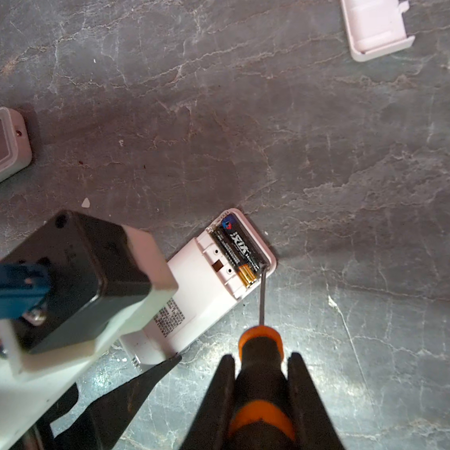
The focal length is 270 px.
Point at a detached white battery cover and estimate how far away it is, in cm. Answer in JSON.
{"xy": [374, 22], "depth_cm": 18.1}
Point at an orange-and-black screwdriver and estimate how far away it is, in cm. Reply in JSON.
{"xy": [261, 382], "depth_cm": 7.8}
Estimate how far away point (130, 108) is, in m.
0.232
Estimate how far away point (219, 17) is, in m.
0.215
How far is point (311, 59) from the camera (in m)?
0.194
